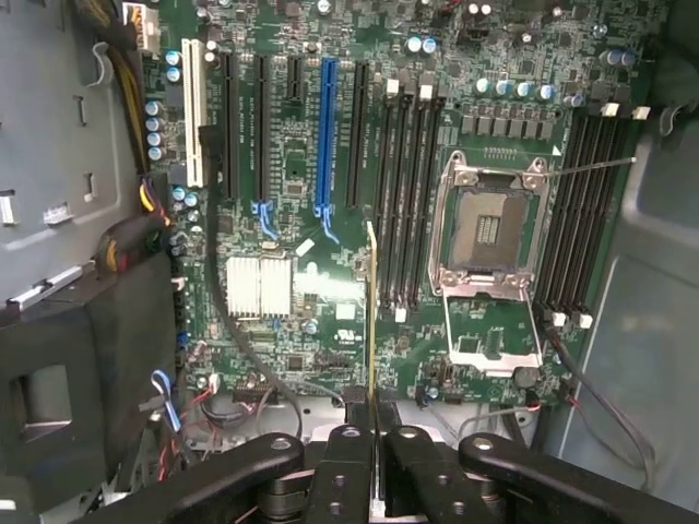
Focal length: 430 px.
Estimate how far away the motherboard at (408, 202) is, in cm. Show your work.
Physical size ≈ 30.8 cm
Endpoints: (170, 202), (619, 202)
Apparent size = 619 − 170 = 449 px
Depth = focal length × physical size / apparent size = 430 × 30.8 / 449 = 29.5 cm
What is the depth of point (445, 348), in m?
0.33
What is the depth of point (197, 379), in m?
0.33
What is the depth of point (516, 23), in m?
0.26
